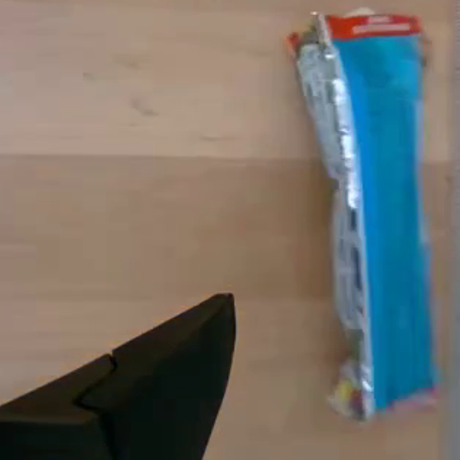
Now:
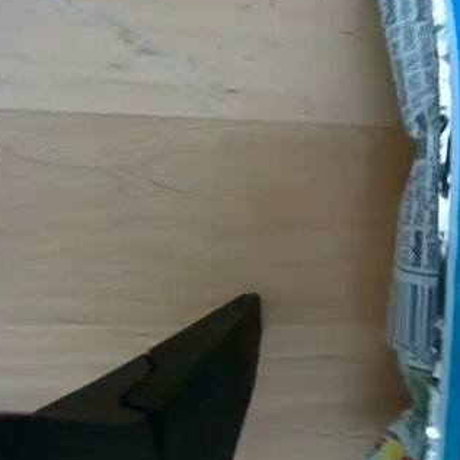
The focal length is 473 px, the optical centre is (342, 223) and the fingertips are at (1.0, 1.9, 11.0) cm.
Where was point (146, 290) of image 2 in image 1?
[162, 277]
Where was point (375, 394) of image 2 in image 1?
[328, 347]
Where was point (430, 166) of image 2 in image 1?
[343, 197]
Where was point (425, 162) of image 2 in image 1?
[341, 194]
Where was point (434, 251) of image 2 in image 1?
[353, 252]
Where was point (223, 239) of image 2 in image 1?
[211, 241]
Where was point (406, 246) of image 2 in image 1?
[336, 248]
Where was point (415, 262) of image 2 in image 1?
[343, 259]
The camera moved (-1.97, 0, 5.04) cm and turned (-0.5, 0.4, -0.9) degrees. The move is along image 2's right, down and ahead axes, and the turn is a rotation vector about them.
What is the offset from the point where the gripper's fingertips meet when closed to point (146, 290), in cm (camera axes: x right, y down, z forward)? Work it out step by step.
Match in image 1: (162, 277)
Lens distortion: small
Corrected for the turn = (162, 277) rotated by (0.5, -0.4, 0.9) degrees = (158, 270)
Shift in y = 270 - 290 = -20 px
Pixels from centre = 270 - 223 = 47 px
Depth = (focal length * move down - pixels from centre * move ahead) / shift = (473 * 0 - 47 * 5.04) / (-20) = (0 - 236.88) / (-20) = -236.88 / (-20) = 11.8 cm
Right of the camera = (x - centre x) * depth / focal length = (146 - 342) * 11.8 / 473 = -4.9 cm
Down from the camera = (y - centre y) * depth / focal length = (290 - 223) * 11.8 / 473 = 1.7 cm
Offset = (right, down, depth) - fingertips = (-4.9, 1.7, 11.8) - (1.0, 1.9, 11.0) = (-5.9, -0.2, 0.8) cm
Between the fingers? no
